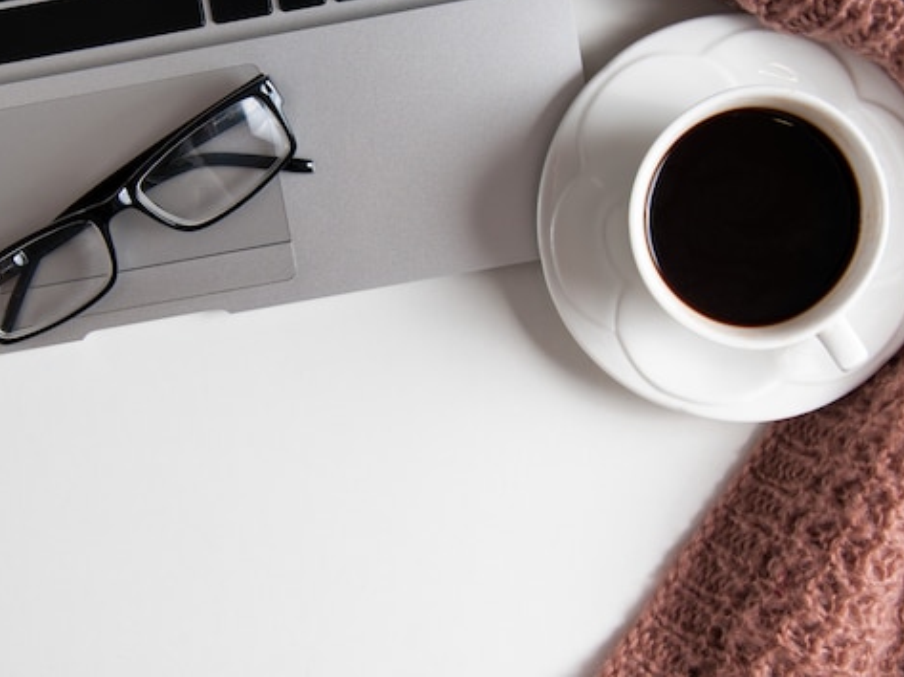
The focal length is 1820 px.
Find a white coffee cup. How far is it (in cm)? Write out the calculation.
Position in the image: (744, 205)
Edge pixels: (706, 100), (841, 370)
Size in pixels = sqrt((841 - 706)**2 + (370 - 100)**2) = 302 px
True size ~ 10.0 cm
Depth = focal length * true size / size in pixels = 1820 * 10.0 / 302 = 60.3 cm
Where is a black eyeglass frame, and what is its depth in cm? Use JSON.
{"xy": [134, 197], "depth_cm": 62.5}
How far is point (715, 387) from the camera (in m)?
0.624
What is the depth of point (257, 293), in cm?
63.3
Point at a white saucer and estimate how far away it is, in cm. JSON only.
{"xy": [604, 196], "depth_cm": 62.2}
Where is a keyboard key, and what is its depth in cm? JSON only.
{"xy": [71, 23], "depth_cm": 62.5}
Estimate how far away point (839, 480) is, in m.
0.626
